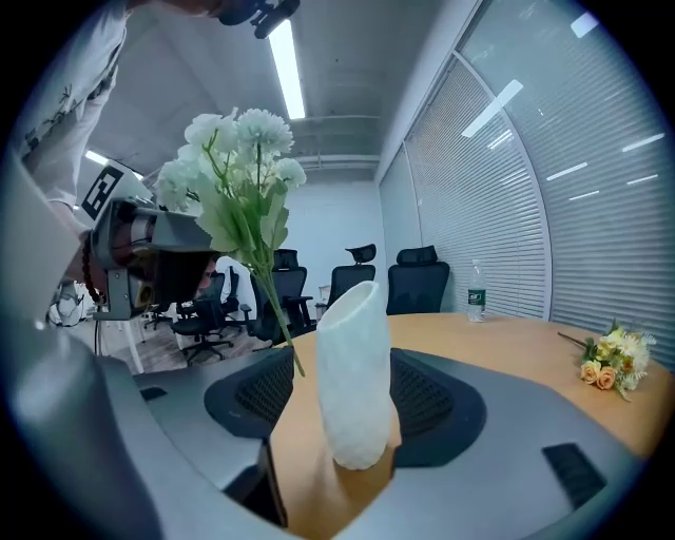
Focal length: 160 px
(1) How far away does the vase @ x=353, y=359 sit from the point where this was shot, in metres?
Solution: 0.094
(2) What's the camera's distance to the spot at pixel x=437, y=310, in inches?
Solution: 40.4
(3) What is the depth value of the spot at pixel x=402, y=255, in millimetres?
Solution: 1365
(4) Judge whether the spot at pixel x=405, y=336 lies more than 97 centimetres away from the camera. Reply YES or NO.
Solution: NO
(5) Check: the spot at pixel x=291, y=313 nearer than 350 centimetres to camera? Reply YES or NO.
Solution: YES
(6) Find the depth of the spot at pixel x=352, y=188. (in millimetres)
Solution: 2767
